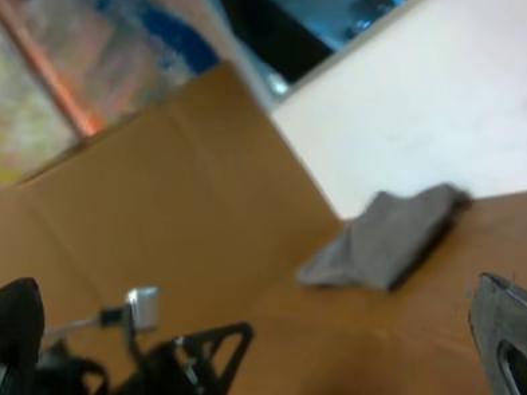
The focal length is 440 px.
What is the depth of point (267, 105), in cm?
116.7
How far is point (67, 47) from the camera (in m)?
1.02
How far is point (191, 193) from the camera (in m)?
1.07
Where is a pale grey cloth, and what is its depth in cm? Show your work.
Position in the image: (381, 245)
Endpoints: (340, 285), (443, 185)
Size in pixels = √((443 − 340)² + (285 − 185)²) = 144 px
Physical size ≈ 26.7 cm
Depth = focal length × physical size / size in pixels = 440 × 26.7 / 144 = 81.6 cm
